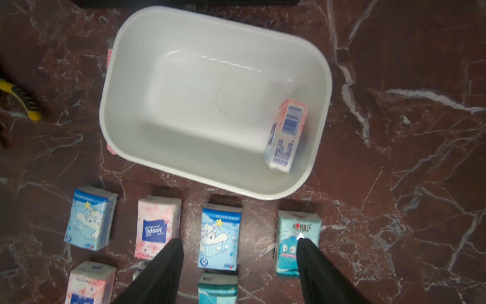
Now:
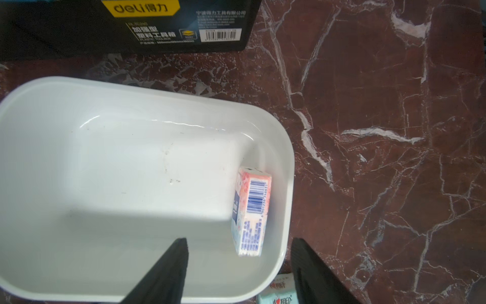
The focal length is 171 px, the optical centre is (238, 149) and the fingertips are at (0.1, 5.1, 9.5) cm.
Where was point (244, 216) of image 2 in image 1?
[279, 135]
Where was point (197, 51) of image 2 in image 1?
[255, 3]
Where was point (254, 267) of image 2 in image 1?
[281, 181]
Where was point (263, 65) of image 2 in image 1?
[312, 20]
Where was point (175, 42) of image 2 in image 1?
out of view
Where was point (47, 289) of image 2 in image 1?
[134, 155]
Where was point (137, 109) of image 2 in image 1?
[204, 46]
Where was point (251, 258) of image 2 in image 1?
[280, 172]
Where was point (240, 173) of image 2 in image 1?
[280, 106]
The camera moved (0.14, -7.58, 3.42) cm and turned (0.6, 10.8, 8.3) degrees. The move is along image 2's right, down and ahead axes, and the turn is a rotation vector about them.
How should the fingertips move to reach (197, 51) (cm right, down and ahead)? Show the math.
Same point in image 1: (255, 3)
Lens distortion: small, but non-square pixels can throw off triangulation
Estimated depth ≈ 20.2 cm
Right of the camera ≈ -4.9 cm
Down from the camera ≈ -10.8 cm
From the fingertips = (right, down, depth) - fingertips = (-4.9, -10.8, 20.2) - (0.1, 5.1, 9.5) = (-5.0, -15.9, 10.7) cm
Between the fingers? no
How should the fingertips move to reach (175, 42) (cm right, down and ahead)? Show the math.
Same point in image 1: out of view, so can't triangulate
Estimated depth ≈ 17.8 cm
Right of the camera ≈ -6.6 cm
Down from the camera ≈ -10.4 cm
From the fingertips = (right, down, depth) - fingertips = (-6.6, -10.4, 17.8) - (0.1, 5.1, 9.5) = (-6.7, -15.5, 8.3) cm
Between the fingers? no
